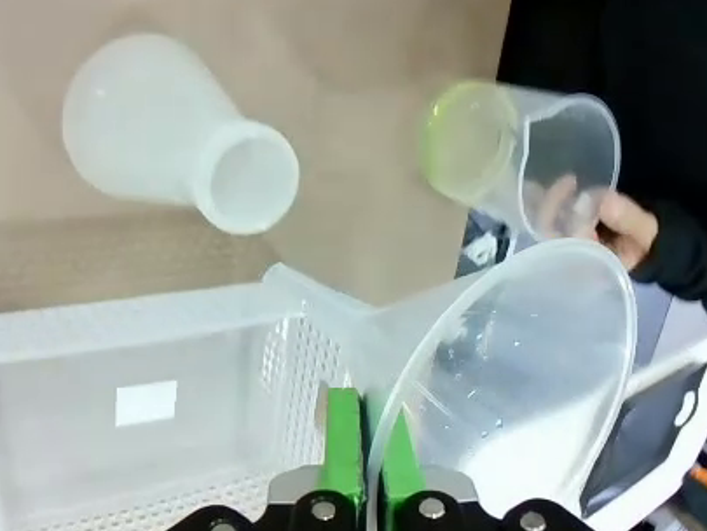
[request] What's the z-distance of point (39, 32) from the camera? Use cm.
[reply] Around 32.8 centimetres.
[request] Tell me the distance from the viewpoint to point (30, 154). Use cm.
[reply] About 35.2 centimetres from the camera.
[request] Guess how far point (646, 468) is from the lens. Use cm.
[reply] About 138.9 centimetres from the camera.
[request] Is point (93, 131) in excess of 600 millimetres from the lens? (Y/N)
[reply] N
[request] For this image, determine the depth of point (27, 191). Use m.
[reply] Roughly 0.359 metres.
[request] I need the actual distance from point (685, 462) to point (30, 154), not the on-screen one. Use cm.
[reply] Estimated: 184.7 centimetres.
